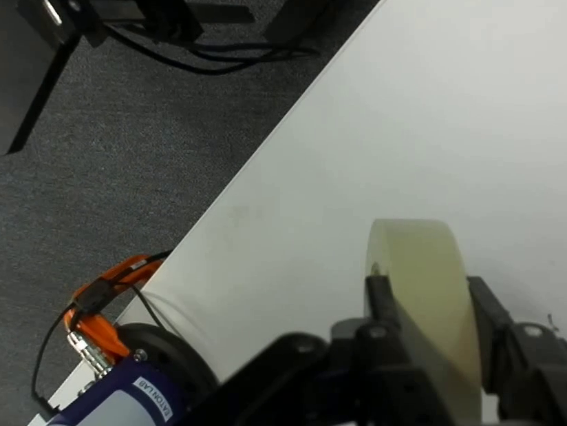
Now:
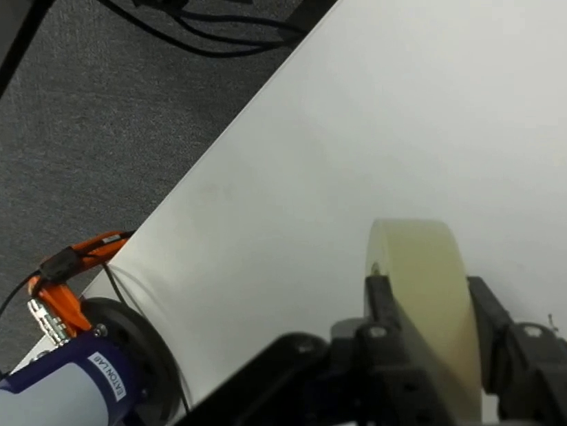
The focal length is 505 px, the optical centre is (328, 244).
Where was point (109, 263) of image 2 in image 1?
[142, 290]
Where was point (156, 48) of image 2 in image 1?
[139, 60]
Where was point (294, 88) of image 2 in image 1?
[320, 112]
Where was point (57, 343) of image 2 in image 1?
[100, 372]
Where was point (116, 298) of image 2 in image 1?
[153, 322]
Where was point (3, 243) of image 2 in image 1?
[0, 268]
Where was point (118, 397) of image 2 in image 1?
[165, 418]
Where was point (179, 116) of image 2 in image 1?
[169, 126]
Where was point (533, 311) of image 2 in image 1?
[566, 303]
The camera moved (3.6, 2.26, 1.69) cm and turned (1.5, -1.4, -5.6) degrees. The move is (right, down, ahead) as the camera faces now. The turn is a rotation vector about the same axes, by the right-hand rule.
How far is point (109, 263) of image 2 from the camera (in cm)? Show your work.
Same point in image 1: (142, 290)
Lens distortion: small
Without the rotation = (142, 290) rotated by (-1.5, 1.4, 5.6) degrees = (151, 285)
Shift in x = 151 - 109 = 42 px
Pixels from centre = 151 - 328 = -177 px
Depth = (focal length * move right - pixels from centre * move ahead) / shift = (505 * 3.6 - (-177) * 1.69) / 42 = (1818 - (-299.13)) / 42 = 2117.13 / 42 = 50.4 cm
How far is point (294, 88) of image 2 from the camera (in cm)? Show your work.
Same point in image 1: (320, 112)
Lens distortion: small
Without the rotation = (320, 112) rotated by (-1.5, 1.4, 5.6) degrees = (345, 126)
Shift in x = 345 - 294 = 51 px
Pixels from centre = 345 - 328 = 17 px
Depth = (focal length * move right - pixels from centre * move ahead) / shift = (505 * 3.6 - 17 * 1.69) / 51 = (1818 - 28.73) / 51 = 1789.27 / 51 = 35.1 cm
